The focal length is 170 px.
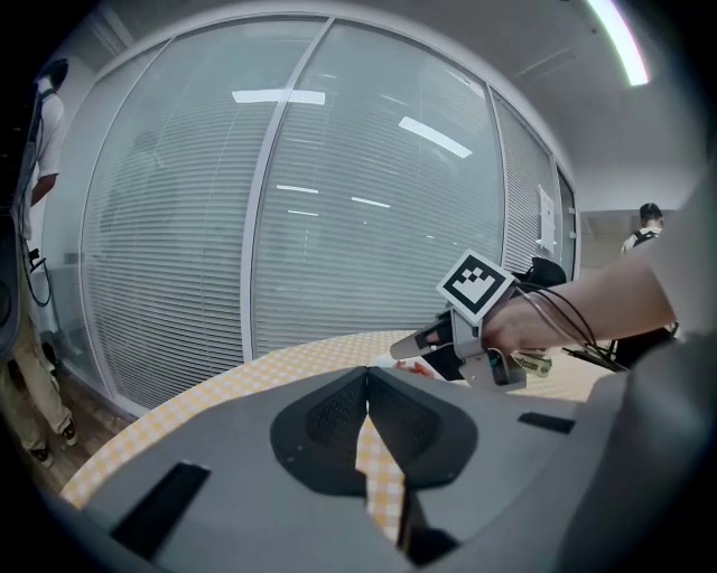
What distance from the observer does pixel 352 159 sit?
49.4 centimetres

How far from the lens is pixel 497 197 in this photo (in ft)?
2.22

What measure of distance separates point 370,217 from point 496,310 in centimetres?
48.4

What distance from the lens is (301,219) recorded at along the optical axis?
0.49 m

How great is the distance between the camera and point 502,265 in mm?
716

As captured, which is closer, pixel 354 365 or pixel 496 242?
pixel 354 365

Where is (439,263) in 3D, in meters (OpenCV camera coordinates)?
(0.315, -0.090, 0.633)

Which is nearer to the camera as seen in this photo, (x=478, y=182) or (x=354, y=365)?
(x=354, y=365)

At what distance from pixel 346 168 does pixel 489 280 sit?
0.55m

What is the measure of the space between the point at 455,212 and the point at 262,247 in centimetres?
73.8

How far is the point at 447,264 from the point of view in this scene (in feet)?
2.11

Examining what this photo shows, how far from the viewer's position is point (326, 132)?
45.7 centimetres

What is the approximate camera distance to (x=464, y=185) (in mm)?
614

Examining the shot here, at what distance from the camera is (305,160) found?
46.0cm

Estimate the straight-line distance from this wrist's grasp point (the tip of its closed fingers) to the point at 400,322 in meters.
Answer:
0.55

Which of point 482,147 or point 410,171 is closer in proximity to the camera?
point 410,171

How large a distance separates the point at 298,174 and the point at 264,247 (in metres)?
0.26

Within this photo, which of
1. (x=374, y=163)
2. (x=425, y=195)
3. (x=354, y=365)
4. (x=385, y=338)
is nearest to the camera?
(x=354, y=365)

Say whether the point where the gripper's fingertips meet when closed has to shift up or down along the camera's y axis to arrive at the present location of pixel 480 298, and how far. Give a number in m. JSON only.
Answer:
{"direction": "up", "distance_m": 0.041}

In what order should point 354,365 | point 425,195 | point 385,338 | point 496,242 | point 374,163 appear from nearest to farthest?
point 354,365, point 385,338, point 374,163, point 425,195, point 496,242

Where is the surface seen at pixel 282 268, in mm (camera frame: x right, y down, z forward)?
(-242, -57, 500)

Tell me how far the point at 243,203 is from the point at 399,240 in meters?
0.53

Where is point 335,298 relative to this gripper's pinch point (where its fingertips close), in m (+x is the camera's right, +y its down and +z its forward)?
(-0.090, -0.013, 0.445)

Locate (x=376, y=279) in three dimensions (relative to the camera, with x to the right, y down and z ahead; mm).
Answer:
(57, -24, 580)

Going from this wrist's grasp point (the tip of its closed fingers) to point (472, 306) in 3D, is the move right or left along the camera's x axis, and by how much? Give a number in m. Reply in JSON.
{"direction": "right", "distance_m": 0.106}

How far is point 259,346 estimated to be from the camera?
51.6cm

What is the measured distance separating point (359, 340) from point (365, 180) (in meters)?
0.51
